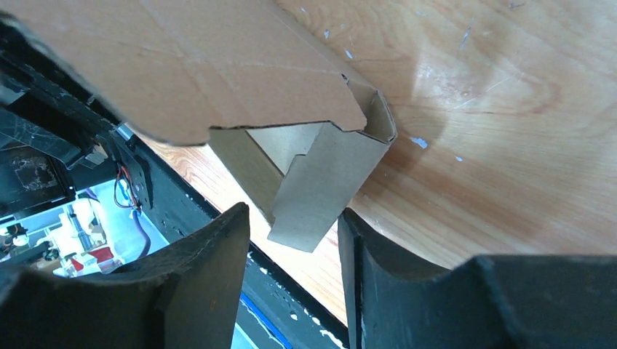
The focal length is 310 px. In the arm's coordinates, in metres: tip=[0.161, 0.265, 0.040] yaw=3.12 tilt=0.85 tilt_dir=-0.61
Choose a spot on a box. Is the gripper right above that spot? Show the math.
Box: pixel (211, 70)
Spot straight below the gripper: (292, 210)
Gap right in the picture ≈ 0.034 m, after correcting for the viewing angle (in raw pixels, the point is left of the landing spot)
Gap up in the picture ≈ 0.073 m
Picture right, in the arm's axes = (cos(yaw), sin(yaw)) = (cos(3.12), sin(3.12)) = (-1.000, 0.022)
Picture up, in the arm's axes = (-sin(yaw), cos(yaw)) = (-0.022, -1.000)
Move = gap right × picture right + gap up × picture up = 0.034 × (-1.000, 0.022) + 0.073 × (-0.022, -1.000) = (-0.036, -0.072) m
New position = tip + move = (0.161, 0.265) + (-0.036, -0.072) = (0.125, 0.193) m
Length of the move = √((-0.036)² + (-0.072)²) = 0.080 m
Lined up (within 0.02 m)? 0.080 ≥ 0.02, so no
